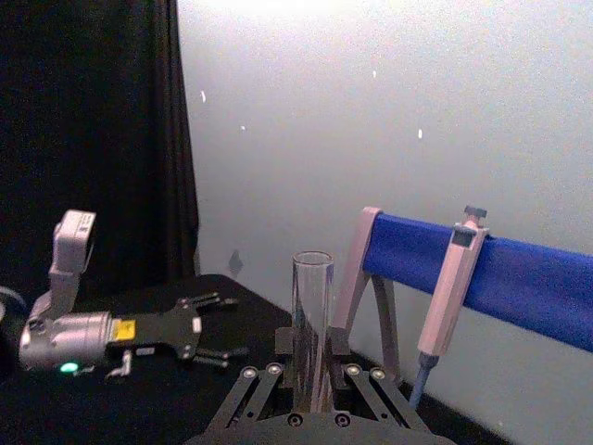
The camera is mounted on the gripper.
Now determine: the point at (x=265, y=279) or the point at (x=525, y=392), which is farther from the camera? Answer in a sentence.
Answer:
The point at (x=265, y=279) is the farther one.
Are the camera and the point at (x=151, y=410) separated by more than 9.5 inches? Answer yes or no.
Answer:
yes
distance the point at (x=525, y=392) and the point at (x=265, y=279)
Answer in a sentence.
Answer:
I get 20.4 inches.
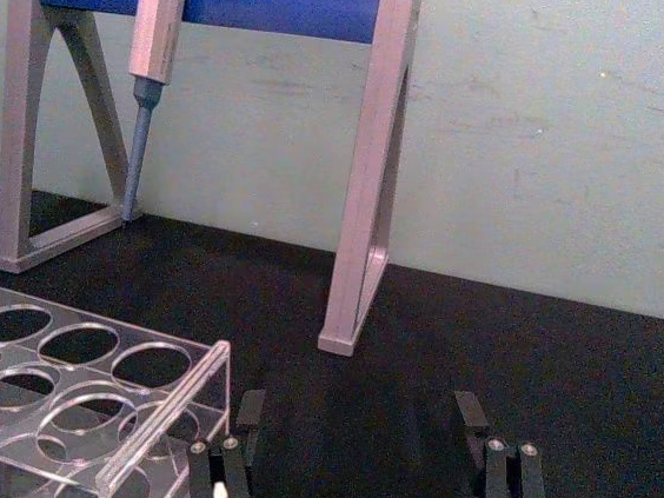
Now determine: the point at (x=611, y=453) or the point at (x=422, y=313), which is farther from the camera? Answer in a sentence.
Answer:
The point at (x=422, y=313) is the farther one.
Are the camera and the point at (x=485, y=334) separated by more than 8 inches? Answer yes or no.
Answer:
yes
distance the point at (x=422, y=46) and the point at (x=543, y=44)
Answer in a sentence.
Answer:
I get 3.9 inches.
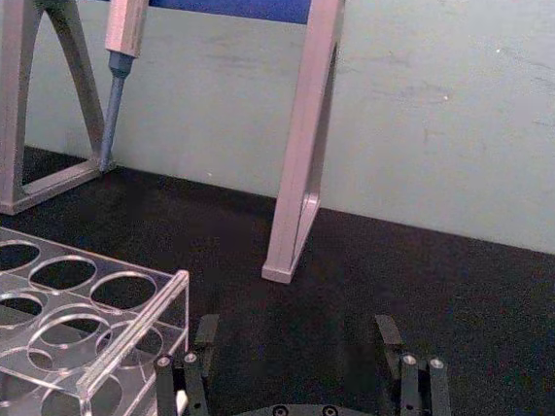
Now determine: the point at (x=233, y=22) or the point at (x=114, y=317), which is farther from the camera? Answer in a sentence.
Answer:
The point at (x=233, y=22) is the farther one.
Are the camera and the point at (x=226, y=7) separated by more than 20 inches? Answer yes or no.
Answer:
no
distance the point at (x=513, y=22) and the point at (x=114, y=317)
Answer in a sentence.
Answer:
I get 16.8 inches.
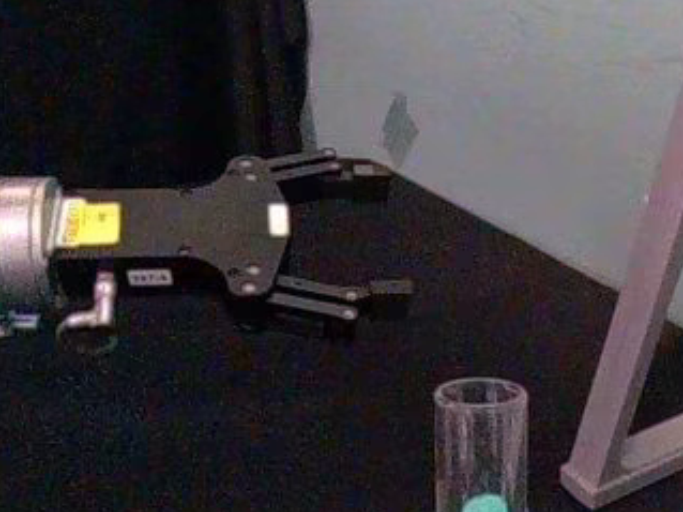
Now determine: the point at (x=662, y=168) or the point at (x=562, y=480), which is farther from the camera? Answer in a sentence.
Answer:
The point at (x=562, y=480) is the farther one.
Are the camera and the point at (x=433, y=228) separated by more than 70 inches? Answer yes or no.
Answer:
no
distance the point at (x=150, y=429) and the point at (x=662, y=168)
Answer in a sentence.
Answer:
I get 11.9 inches.
